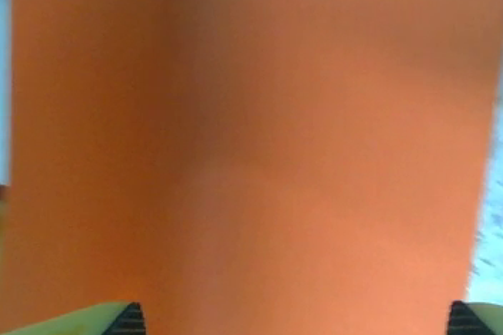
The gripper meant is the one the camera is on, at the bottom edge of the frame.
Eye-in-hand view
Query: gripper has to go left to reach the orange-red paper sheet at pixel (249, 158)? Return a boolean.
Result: true
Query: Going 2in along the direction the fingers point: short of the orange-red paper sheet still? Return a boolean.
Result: true
